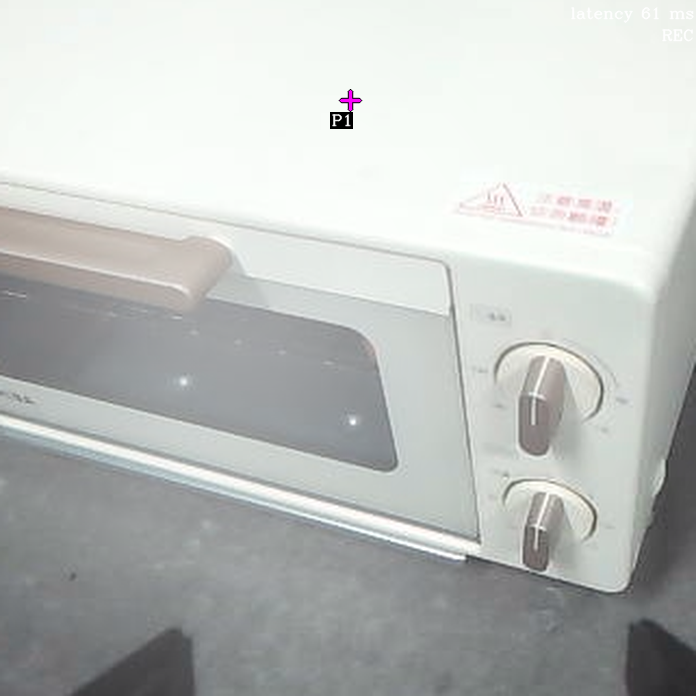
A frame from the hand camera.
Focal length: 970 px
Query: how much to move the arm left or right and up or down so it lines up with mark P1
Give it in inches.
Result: left by 0.8, up by 2.1
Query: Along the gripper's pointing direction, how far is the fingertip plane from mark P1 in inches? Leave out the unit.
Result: 10.3
